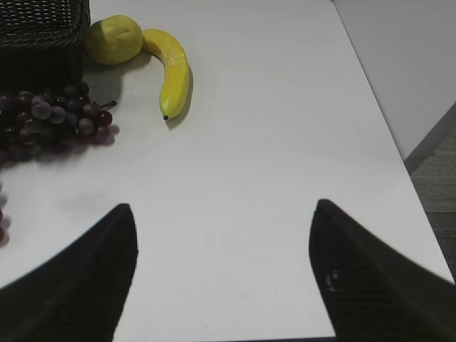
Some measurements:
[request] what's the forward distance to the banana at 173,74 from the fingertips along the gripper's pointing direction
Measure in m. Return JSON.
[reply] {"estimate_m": 0.374}
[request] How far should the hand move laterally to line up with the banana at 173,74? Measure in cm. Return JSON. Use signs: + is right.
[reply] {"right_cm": -6.3}
